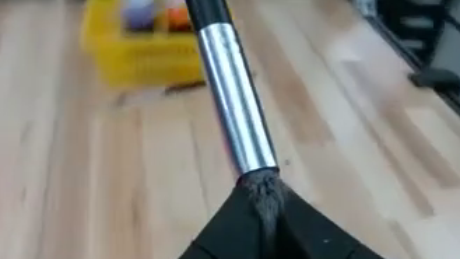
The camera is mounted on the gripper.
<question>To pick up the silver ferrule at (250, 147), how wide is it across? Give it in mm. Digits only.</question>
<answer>11</answer>
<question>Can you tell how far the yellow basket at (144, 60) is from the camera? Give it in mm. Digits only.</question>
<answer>457</answer>
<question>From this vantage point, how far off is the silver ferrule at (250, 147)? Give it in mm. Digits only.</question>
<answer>107</answer>
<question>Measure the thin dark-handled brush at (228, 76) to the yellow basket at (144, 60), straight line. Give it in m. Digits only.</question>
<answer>0.353</answer>
